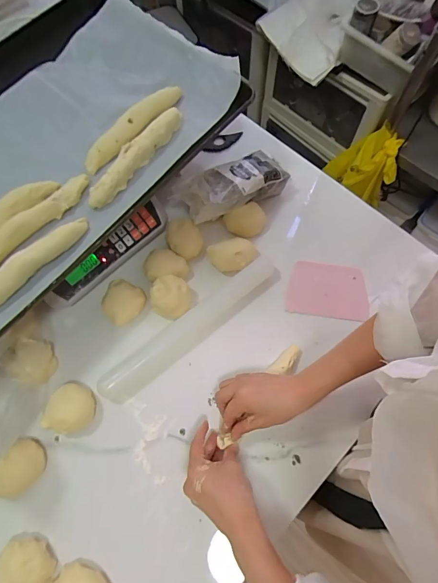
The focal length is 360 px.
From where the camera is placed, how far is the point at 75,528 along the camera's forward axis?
45.7cm

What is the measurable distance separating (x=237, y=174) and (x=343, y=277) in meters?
0.240

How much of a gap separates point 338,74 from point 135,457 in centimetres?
122.7

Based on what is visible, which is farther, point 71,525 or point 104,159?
point 104,159

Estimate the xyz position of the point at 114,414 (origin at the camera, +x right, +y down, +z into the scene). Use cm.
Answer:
(-14.9, 17.6, 51.4)

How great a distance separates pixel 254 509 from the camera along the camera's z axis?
0.377 metres

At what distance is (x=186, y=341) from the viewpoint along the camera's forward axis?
54.8 centimetres

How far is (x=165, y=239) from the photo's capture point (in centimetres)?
60.9

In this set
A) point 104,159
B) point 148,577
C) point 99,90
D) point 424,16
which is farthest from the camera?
point 424,16

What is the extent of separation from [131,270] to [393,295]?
38.7cm

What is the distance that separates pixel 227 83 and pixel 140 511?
63.2 centimetres

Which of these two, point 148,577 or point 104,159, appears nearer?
point 148,577

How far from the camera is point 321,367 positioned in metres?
0.419

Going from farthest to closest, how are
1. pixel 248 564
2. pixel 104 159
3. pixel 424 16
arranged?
pixel 424 16 → pixel 104 159 → pixel 248 564

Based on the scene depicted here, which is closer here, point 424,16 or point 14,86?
point 14,86

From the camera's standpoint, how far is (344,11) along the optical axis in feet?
3.726

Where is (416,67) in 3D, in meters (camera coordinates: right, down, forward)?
(0.518, -0.587, 0.968)

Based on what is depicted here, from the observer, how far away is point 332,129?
1.335m

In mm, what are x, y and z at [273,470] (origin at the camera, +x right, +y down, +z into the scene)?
(74, 243, 489)

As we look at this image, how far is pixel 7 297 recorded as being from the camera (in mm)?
462

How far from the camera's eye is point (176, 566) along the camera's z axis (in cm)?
44.7

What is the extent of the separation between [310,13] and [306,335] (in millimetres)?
1078

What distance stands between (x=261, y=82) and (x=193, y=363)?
1.255 metres
